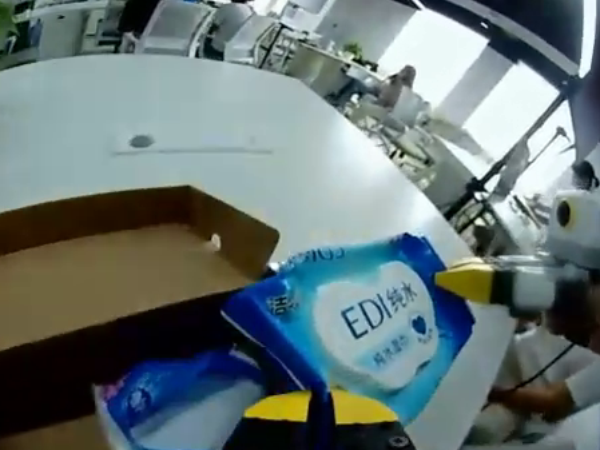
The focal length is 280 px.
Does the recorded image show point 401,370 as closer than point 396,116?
Yes

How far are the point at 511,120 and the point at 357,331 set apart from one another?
441.1cm

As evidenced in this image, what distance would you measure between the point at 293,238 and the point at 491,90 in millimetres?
4437

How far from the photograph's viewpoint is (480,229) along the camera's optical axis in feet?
6.40

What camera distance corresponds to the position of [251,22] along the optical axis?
1.90m

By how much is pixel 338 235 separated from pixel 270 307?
0.32m

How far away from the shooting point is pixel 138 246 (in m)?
0.22

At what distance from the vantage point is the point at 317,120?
0.78 meters

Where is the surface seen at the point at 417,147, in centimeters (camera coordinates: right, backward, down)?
(119.2, -268.1, -83.2)

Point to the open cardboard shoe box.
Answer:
(55, 310)

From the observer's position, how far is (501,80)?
2982 millimetres

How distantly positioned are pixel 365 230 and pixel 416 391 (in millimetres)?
357

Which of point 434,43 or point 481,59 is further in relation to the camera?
point 434,43

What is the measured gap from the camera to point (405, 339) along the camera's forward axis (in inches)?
5.99

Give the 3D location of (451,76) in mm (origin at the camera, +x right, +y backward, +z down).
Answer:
(2277, -3559, -2432)

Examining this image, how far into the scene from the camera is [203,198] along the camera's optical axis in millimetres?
268

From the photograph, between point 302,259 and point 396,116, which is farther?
point 396,116

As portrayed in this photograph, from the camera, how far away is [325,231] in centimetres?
42.4
